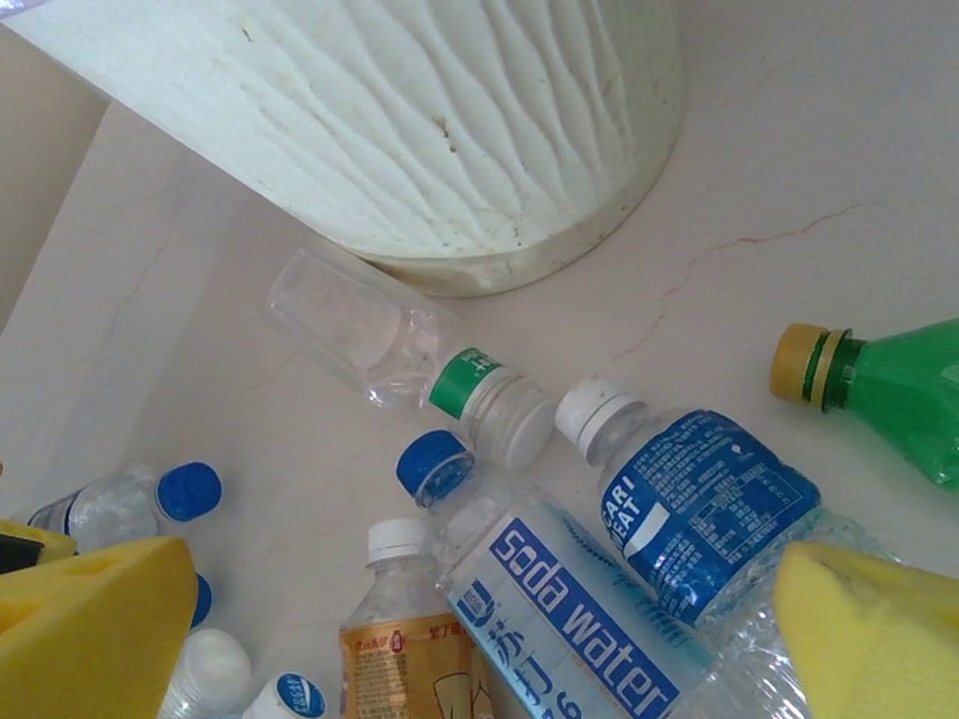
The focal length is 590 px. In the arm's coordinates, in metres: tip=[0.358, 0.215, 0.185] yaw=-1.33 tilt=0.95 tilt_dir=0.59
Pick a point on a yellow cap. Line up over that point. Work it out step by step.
Yellow cap: pixel (806, 345)
Going straight down, the gripper lands at: (641, 593)
Gap right in the image ≈ 0.066 m
Gap up in the image ≈ 0.083 m
Image right, in the arm's axes = (cos(yaw), sin(yaw)) = (cos(-1.33), sin(-1.33)) = (0.238, -0.971)
Image up, in the arm's axes = (-sin(yaw), cos(yaw)) = (0.971, 0.238)
Move = gap right × image right + gap up × image up = 0.066 × (0.238, -0.971) + 0.083 × (0.971, 0.238) = (0.096, -0.044) m
Target = tip + move = (0.358, 0.215) + (0.096, -0.044) = (0.454, 0.171) m
Length of the move = √(0.096² + (-0.044)²) = 0.106 m
Lined up before the move (within 0.02 m)? 0.106 ≥ 0.02, so no
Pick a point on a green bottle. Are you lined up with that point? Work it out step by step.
Green bottle: pixel (896, 382)
Going straight down, the gripper lands at: (641, 593)
Gap right in the image ≈ 0.087 m
Gap up in the image ≈ 0.062 m
Image right, in the arm's axes = (cos(yaw), sin(yaw)) = (cos(-1.33), sin(-1.33)) = (0.238, -0.971)
Image up, in the arm's axes = (-sin(yaw), cos(yaw)) = (0.971, 0.238)
Move = gap right × image right + gap up × image up = 0.087 × (0.238, -0.971) + 0.062 × (0.971, 0.238) = (0.081, -0.070) m
Target = tip + move = (0.358, 0.215) + (0.081, -0.070) = (0.439, 0.145) m
Length of the move = √(0.081² + (-0.070)²) = 0.107 m
Lined up (within 0.02 m)? 0.107 ≥ 0.02, so no
